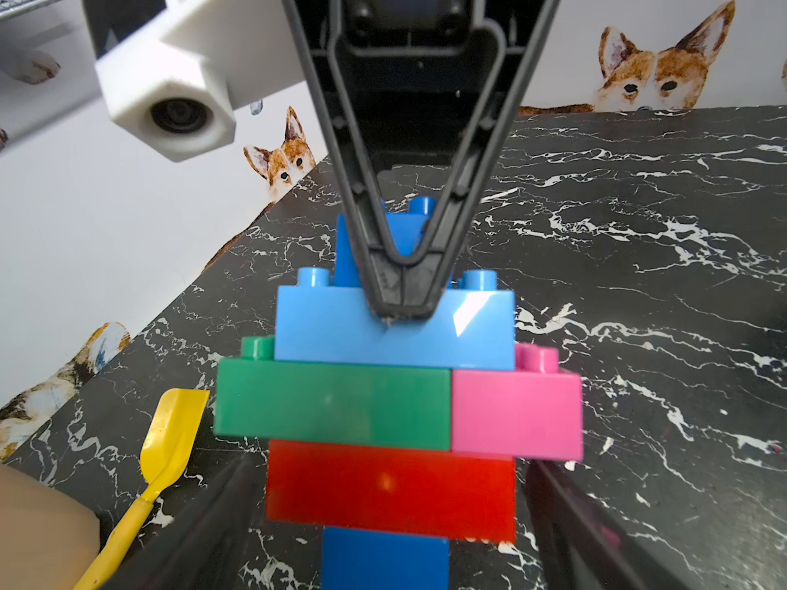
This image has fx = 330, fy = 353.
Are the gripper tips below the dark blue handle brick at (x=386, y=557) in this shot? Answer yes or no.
no
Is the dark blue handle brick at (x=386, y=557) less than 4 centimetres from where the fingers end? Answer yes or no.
yes
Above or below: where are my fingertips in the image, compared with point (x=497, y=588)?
above
